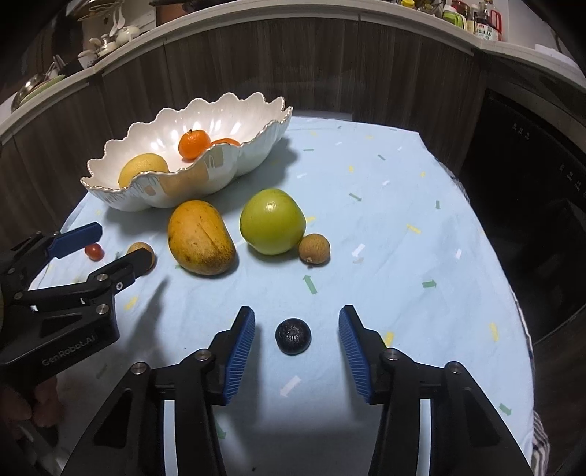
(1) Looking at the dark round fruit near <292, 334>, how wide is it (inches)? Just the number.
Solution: 0.8
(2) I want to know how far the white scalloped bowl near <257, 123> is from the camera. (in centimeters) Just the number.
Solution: 29.4
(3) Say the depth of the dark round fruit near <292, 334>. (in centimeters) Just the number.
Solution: 12.3
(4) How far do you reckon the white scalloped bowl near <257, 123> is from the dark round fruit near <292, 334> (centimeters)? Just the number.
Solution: 30.1
